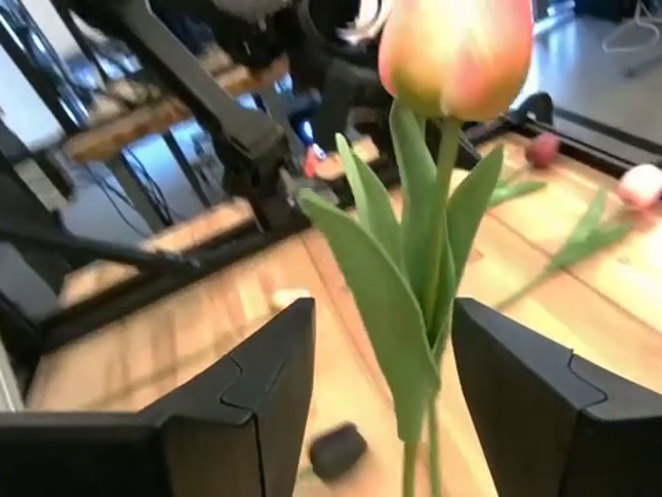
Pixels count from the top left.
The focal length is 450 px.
Q1. Is the pink tulip at <455, 50> farther from the camera than the spot at pixel <613, 193>?
A1. No

Q2. Can you measure the spot at pixel <197, 196> to the pink tulip at <455, 50>? [centimeters] A rough figure will do. Answer in a sentence.
A2. The distance separating the spot at pixel <197, 196> and the pink tulip at <455, 50> is roughly 279 cm.

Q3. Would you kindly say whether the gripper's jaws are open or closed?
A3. The gripper is partly open, with a gap between its jaws.

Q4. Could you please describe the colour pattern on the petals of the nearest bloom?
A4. Pink blending into yellow-green

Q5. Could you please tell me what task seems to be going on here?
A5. The robot seems to be picking up or arranging flowers.

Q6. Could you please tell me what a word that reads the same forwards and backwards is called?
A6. A palindrome

